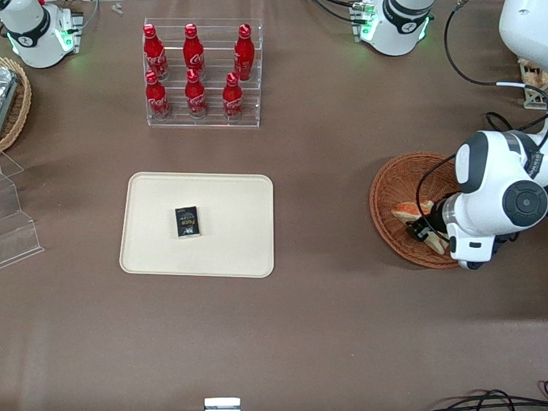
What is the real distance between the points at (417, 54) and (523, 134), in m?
0.612
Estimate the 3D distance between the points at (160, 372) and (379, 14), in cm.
106.7
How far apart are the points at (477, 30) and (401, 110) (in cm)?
36.3
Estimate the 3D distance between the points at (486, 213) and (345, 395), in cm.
50.2
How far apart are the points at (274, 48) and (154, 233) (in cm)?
63.3
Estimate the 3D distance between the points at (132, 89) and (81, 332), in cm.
65.9
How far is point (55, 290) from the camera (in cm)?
104.3
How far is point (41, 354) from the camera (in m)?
0.987
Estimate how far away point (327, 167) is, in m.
1.135
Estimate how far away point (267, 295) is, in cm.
101.7
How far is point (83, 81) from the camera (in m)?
1.275
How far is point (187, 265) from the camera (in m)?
1.050
